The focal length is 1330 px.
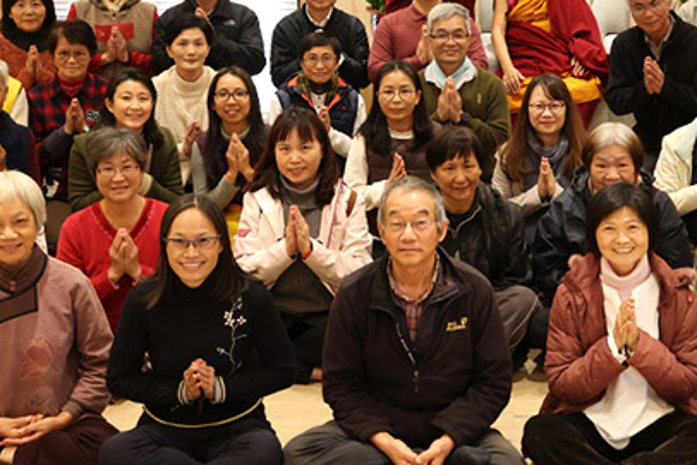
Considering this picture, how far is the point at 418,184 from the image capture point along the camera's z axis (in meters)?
3.85

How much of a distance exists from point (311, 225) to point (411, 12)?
1.81 m

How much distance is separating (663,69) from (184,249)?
9.34ft

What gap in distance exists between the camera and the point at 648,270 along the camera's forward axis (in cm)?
391

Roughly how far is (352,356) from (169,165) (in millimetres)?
1633

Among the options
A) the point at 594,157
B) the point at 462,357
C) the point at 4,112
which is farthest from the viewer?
the point at 4,112

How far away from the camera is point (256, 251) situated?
15.8 feet

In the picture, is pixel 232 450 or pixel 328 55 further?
pixel 328 55

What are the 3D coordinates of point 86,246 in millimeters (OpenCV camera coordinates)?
(-877, 39, 4706)

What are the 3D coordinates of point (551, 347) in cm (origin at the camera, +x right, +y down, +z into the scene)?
(60, 34, 393)

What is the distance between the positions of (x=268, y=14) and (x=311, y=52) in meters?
3.22

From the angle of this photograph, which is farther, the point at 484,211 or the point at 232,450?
the point at 484,211

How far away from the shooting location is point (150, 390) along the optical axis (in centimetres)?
396

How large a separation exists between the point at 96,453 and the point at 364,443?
2.65 feet

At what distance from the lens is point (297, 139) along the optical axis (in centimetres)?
474

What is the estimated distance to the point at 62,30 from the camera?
6.00 metres

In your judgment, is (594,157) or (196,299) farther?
(594,157)

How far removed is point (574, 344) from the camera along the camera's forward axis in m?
3.92

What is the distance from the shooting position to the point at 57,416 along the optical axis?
13.8 ft

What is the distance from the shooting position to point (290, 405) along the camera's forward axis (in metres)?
4.80

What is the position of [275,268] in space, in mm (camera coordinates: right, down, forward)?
(-252, 123, 4814)

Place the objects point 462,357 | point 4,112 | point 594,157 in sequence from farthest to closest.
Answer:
1. point 4,112
2. point 594,157
3. point 462,357

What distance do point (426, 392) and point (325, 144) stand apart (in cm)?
121
